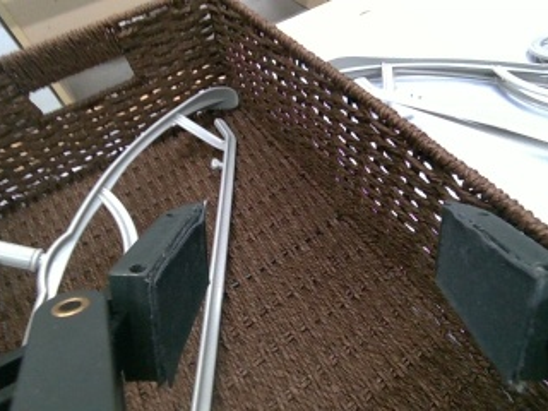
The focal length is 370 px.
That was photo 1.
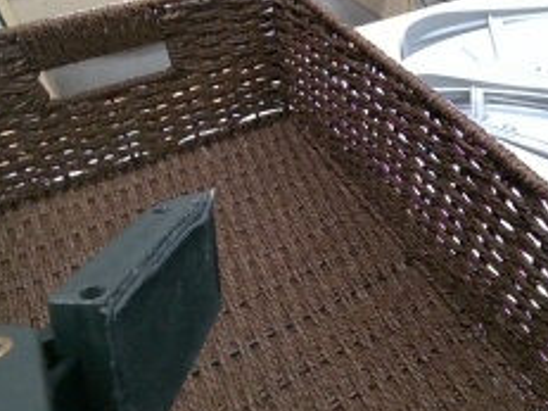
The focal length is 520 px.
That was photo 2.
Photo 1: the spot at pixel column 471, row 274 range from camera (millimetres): 85
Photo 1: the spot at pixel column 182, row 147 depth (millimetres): 353
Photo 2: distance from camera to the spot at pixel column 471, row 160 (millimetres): 218
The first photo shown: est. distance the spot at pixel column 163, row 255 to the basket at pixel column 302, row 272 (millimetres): 188
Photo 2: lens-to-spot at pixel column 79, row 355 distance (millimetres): 71
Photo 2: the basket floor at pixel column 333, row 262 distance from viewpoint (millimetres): 312
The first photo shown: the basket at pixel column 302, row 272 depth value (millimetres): 257
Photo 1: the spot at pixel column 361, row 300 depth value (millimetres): 239
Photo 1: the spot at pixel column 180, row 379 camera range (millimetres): 227
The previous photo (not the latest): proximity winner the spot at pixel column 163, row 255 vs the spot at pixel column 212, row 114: spot at pixel column 163, row 255
